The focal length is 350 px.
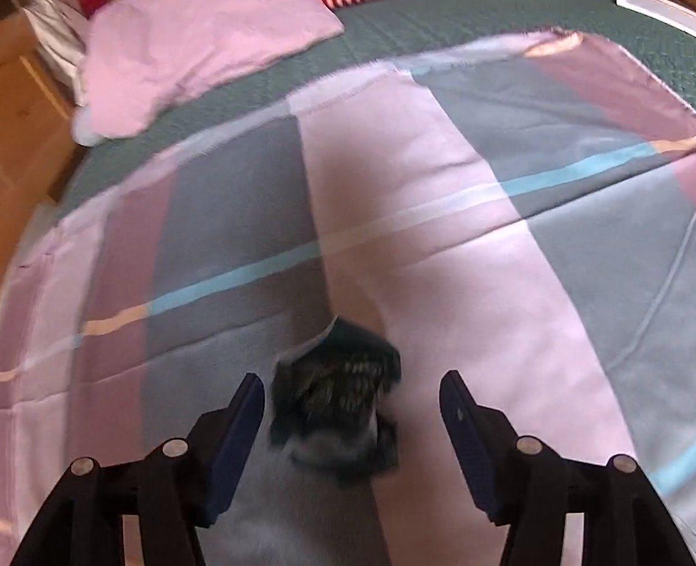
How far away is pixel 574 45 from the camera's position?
11.16 inches

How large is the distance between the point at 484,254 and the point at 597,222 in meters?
0.083

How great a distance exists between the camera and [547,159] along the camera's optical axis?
213mm

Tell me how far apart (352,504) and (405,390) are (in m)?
0.063

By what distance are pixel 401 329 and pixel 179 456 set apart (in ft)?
0.443

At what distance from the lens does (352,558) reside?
12.7cm

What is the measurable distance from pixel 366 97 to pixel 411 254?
204mm

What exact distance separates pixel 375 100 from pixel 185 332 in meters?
0.268

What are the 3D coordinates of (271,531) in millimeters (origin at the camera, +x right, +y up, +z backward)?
(-40, -127, -143)

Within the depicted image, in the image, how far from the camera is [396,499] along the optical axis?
0.139 m

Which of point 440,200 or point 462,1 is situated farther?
point 462,1

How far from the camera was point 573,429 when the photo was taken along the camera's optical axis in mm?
129

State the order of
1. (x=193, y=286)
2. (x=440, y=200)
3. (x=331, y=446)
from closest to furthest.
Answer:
(x=331, y=446), (x=440, y=200), (x=193, y=286)

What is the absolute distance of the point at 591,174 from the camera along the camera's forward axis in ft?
0.645

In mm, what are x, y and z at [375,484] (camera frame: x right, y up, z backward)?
(13, -95, -145)

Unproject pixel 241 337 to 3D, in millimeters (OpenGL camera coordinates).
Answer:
(-67, -34, -210)

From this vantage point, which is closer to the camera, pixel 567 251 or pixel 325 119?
pixel 567 251

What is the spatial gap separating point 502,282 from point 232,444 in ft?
0.517

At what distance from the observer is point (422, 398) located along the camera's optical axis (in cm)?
16.1

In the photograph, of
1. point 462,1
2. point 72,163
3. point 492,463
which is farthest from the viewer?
point 72,163

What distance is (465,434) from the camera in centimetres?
8.7

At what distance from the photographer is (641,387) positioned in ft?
0.409

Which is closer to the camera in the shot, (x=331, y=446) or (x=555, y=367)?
(x=331, y=446)
